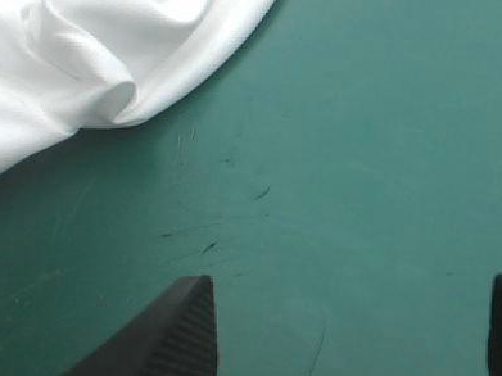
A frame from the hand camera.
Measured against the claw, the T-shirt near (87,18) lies left.
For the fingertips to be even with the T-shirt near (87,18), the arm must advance 16 centimetres.
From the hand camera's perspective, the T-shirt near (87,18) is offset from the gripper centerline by 3 centimetres up.
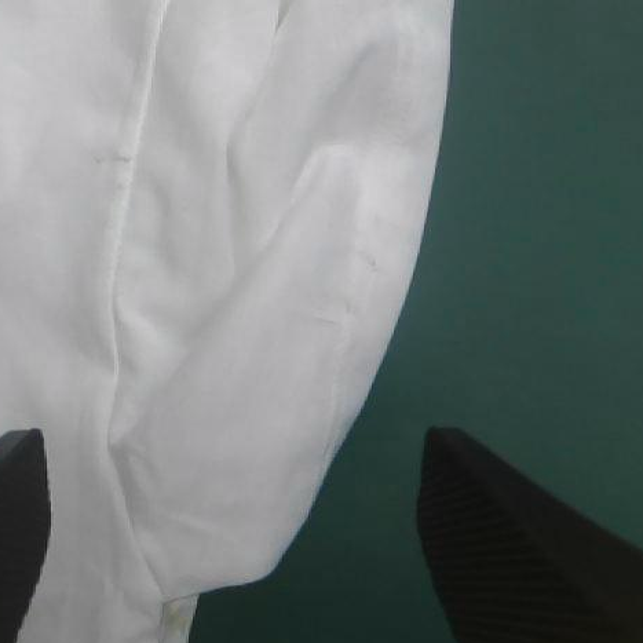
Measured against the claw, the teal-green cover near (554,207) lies right.
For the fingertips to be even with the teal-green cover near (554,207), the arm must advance 11 centimetres.
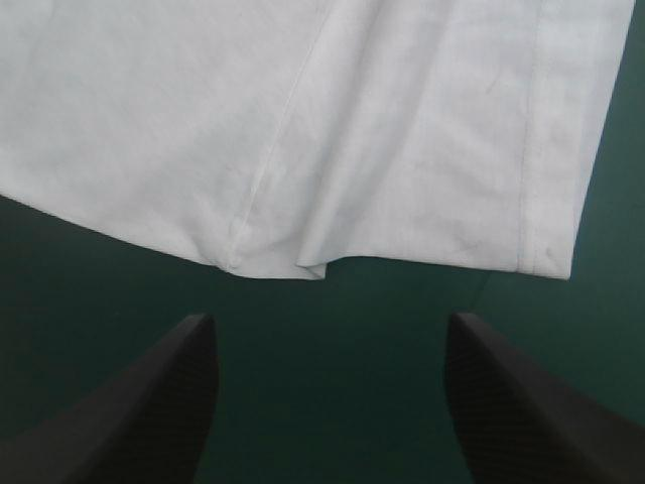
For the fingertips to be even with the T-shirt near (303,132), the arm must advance 12 centimetres.
